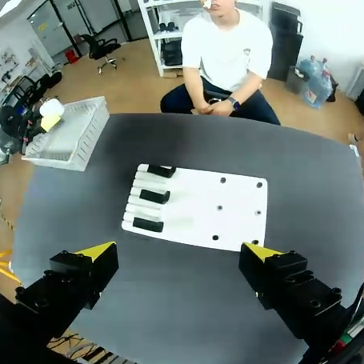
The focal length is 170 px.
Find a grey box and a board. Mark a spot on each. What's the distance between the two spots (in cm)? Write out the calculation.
Grey box: pixel (69, 131), depth ≈ 51.8 cm
Board: pixel (202, 213), depth ≈ 33.6 cm
Gap across the image ≈ 54.6 cm
Depth gap = 51.8 − 33.6 = 18.2 cm
Distance = √(gap across the image² + depth gap²) = √(54.6² + 18.2²) = 57.6 cm
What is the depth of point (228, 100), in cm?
67.2
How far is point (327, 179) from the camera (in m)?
0.324
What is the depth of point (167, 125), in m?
0.444
